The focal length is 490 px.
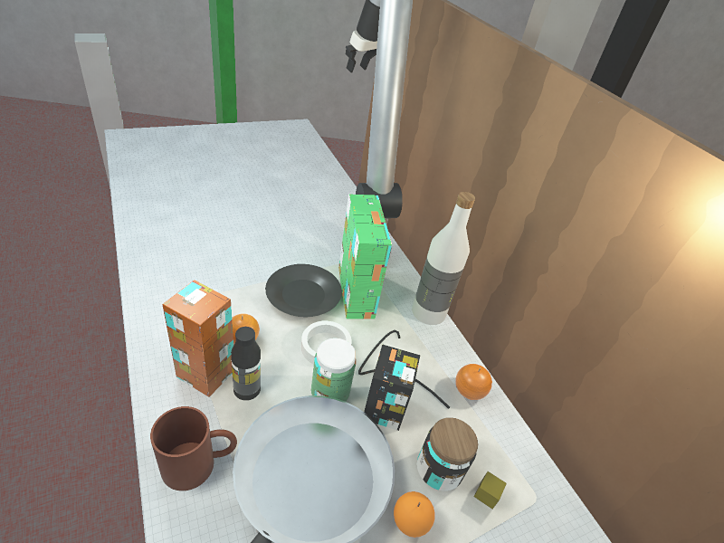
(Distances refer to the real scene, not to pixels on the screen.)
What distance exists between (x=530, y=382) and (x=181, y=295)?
0.880 meters

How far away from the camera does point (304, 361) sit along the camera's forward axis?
0.918 meters

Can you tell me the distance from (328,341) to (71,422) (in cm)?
138.3

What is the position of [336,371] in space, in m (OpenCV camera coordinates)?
(-0.042, 0.161, 0.783)

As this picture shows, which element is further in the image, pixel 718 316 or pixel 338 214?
pixel 338 214

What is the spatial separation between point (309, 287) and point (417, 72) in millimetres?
791

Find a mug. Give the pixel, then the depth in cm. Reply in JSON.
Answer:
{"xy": [184, 438], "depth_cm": 75.6}

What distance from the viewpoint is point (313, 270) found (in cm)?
109.1

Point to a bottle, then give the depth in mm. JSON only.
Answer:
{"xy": [443, 265], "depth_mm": 929}

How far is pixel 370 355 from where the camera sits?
0.946 m

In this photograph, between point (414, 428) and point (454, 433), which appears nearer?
point (454, 433)

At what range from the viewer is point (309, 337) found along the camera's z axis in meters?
0.959

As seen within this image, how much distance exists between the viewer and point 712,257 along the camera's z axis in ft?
2.525

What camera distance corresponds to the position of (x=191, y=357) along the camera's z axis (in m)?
0.784

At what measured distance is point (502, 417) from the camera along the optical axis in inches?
34.93

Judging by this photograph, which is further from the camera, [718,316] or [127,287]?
[127,287]

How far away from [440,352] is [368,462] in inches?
11.36

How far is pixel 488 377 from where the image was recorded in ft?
2.880

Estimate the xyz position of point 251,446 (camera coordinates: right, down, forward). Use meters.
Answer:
(-0.172, 0.271, 0.752)
